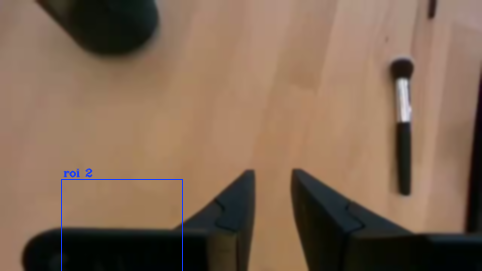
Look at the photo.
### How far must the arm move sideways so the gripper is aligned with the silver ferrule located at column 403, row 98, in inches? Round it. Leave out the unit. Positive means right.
6

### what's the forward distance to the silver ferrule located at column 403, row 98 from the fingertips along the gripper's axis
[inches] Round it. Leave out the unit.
6

